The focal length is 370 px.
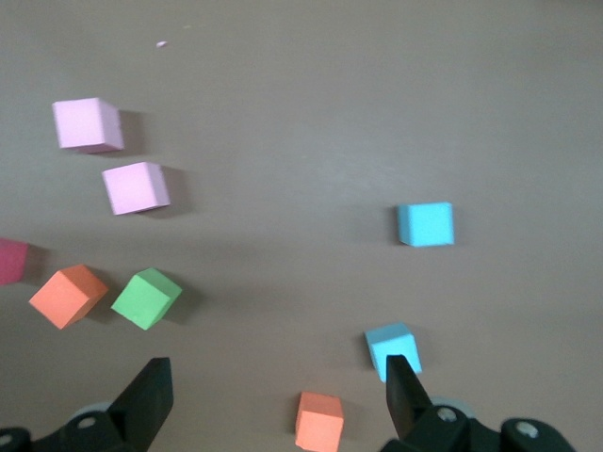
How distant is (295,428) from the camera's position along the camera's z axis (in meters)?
0.590

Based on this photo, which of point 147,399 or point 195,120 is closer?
point 147,399

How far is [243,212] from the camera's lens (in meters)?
0.565

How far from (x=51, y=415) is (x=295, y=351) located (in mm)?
405

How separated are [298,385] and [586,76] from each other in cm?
66.5

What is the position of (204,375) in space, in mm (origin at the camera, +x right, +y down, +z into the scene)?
(-158, 237, 581)

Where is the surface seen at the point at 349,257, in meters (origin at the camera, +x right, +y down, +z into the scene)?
(0.071, 0.047, 0.573)

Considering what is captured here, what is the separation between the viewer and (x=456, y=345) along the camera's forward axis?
58.8 centimetres

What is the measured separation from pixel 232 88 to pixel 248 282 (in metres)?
0.299

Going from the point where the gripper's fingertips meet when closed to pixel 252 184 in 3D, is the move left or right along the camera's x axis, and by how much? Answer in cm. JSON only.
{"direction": "left", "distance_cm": 6.7}

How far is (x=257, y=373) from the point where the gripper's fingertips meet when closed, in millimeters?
458

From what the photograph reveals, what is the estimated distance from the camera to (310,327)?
22.83 inches

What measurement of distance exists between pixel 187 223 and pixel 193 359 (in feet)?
0.711

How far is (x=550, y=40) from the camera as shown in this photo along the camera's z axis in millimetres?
557

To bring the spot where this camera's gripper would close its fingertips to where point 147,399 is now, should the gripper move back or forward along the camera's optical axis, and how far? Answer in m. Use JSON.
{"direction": "back", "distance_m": 0.038}

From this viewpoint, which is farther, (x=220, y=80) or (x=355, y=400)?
(x=355, y=400)

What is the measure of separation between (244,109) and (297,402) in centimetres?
47.1

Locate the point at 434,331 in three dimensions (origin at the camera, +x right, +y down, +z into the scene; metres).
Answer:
(0.211, 0.168, 0.585)

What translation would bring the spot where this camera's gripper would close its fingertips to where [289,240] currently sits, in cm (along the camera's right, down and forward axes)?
(-1.1, -4.0, 40.6)

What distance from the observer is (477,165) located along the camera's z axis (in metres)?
0.568

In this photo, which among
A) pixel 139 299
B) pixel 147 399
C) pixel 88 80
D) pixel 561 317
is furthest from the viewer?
pixel 561 317

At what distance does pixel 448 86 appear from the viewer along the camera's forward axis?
0.558 meters

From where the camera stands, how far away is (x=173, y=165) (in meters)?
0.558

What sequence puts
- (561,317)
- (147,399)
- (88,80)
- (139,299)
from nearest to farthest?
1. (147,399)
2. (139,299)
3. (88,80)
4. (561,317)

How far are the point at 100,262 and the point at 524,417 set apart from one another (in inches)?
28.87

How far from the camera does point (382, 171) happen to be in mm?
565

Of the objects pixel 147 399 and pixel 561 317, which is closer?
pixel 147 399
